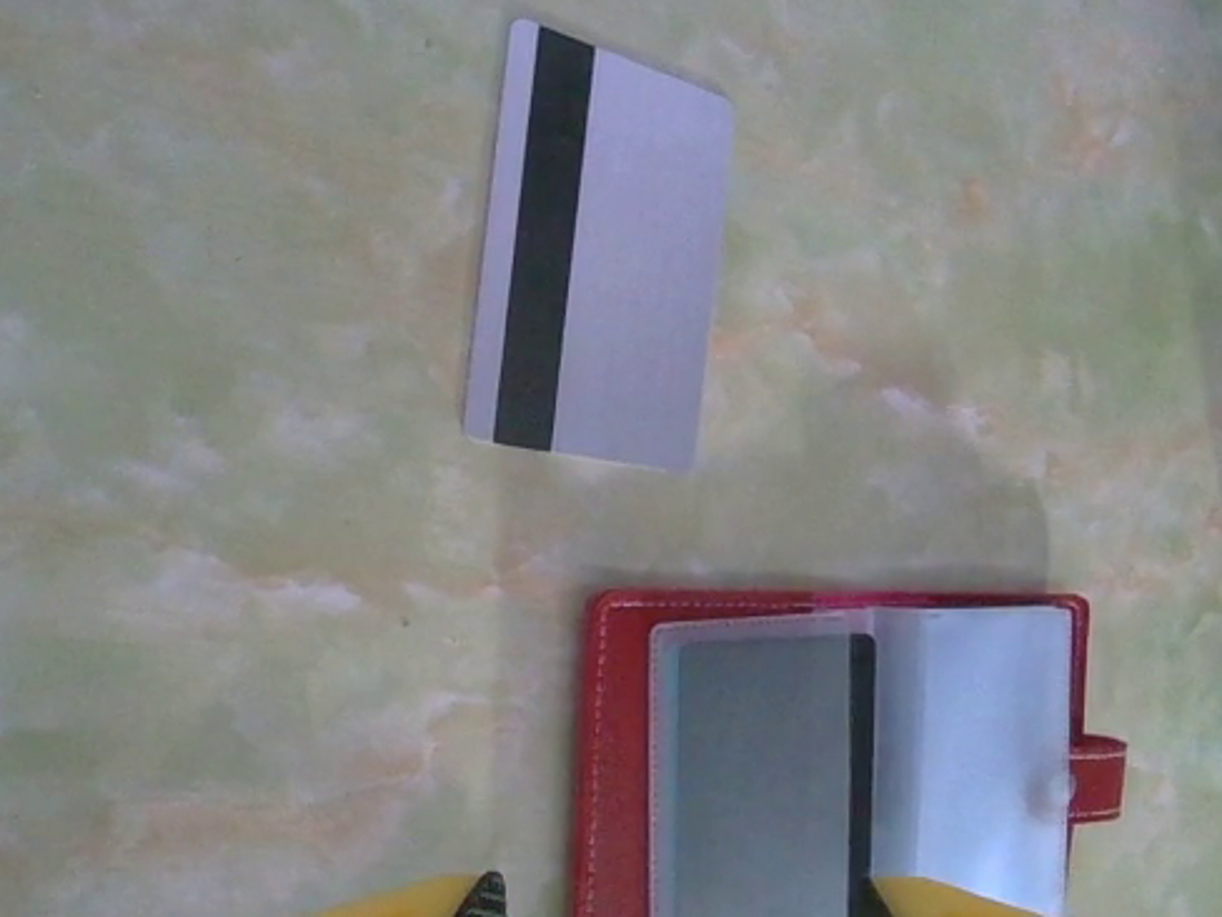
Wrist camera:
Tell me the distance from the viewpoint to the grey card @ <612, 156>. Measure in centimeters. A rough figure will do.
21 centimeters.

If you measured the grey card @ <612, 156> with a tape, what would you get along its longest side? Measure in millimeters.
85 millimeters.

